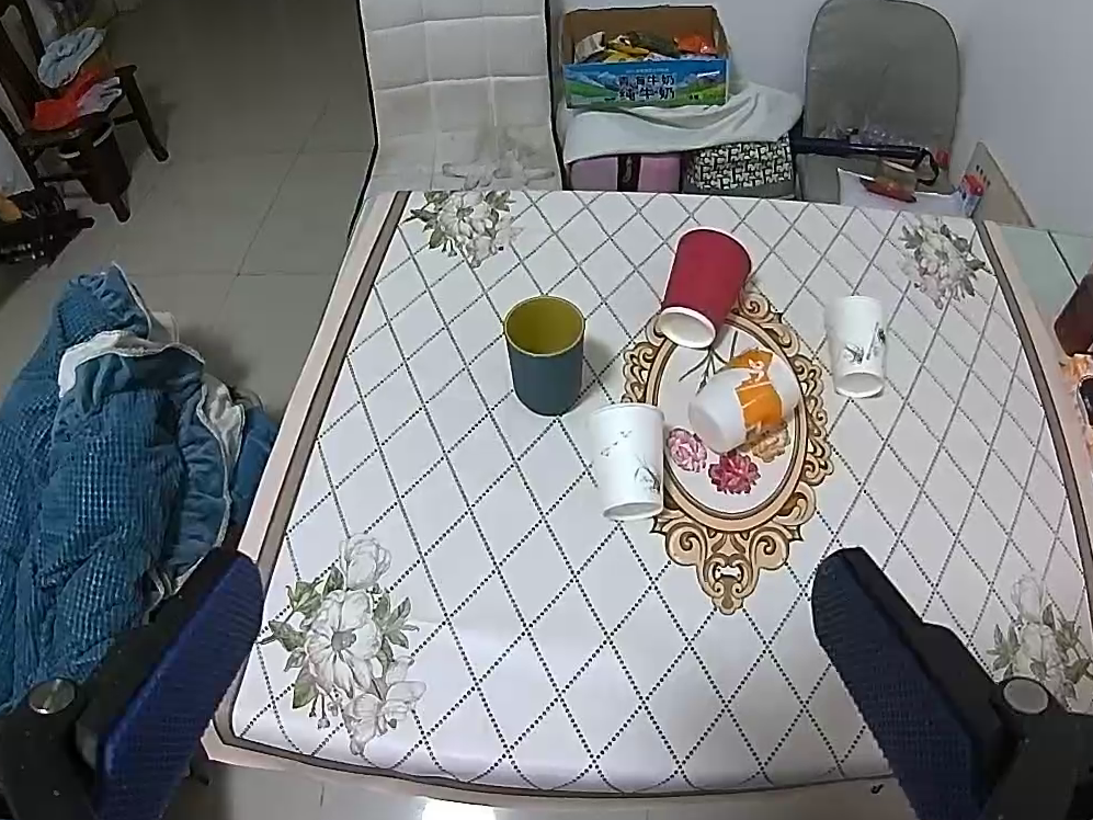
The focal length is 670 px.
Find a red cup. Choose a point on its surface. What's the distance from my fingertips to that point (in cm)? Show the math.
Where the fingertips would meet: at (533, 530), depth ≈ 13.1 cm
Red cup: at (708, 271), depth ≈ 68.2 cm
Forward = object depth − fingertip depth = 68.2 − 13.1 = 55.1 cm
Right of the fingertips ≈ 18.2 cm
Down from the fingertips ≈ -12.3 cm
Straight-line distance = √(forward² + right² + down²) = √(55.1² + 18.2² + (-12.3)²) = 59.3 cm
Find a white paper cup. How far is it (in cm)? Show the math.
Location: (624, 430)
Edges: (593, 462), (662, 462)
Apparent size = 662 − 593 = 69 px
Physical size ≈ 6.0 cm
Depth = focal length × physical size / apparent size = 670 × 6.0 / 69 = 58.3 cm
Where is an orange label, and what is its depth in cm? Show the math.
Location: (758, 399)
Edges: (749, 351), (765, 426)
Apparent size = √((765 − 749)² + (426 − 351)²) = 77 px
Physical size ≈ 7.1 cm
Depth = focal length × physical size / apparent size = 670 × 7.1 / 77 = 61.8 cm
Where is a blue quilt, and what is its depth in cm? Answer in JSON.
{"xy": [57, 519], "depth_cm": 84.0}
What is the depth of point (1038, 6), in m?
0.901
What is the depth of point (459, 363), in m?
0.712
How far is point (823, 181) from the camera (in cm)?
136.2
